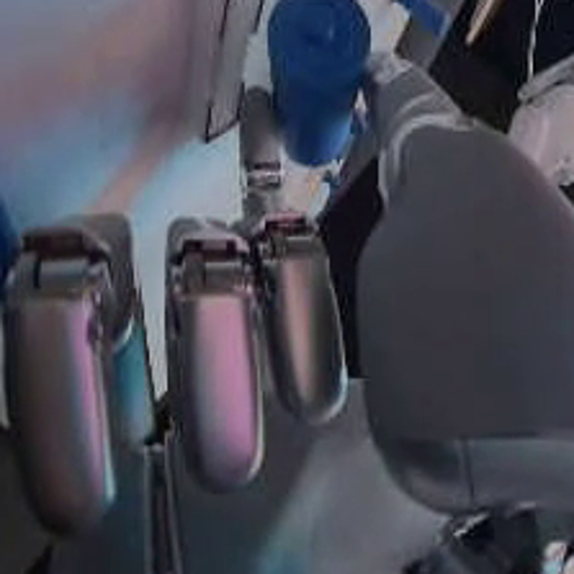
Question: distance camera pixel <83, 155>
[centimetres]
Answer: 10.0 centimetres

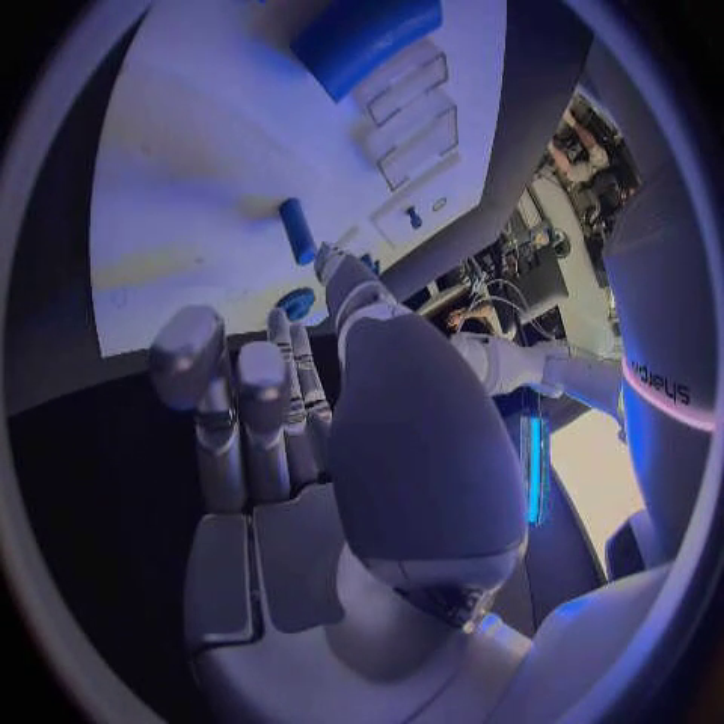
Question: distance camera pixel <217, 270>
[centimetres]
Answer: 14.0 centimetres

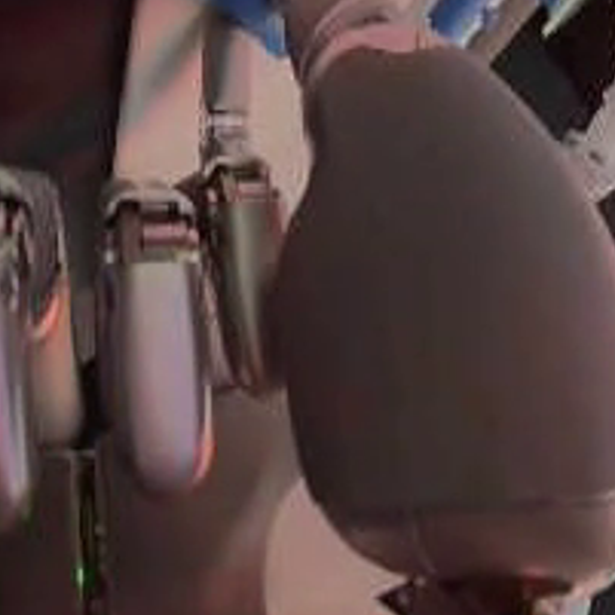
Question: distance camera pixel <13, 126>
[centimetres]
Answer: 9.8 centimetres

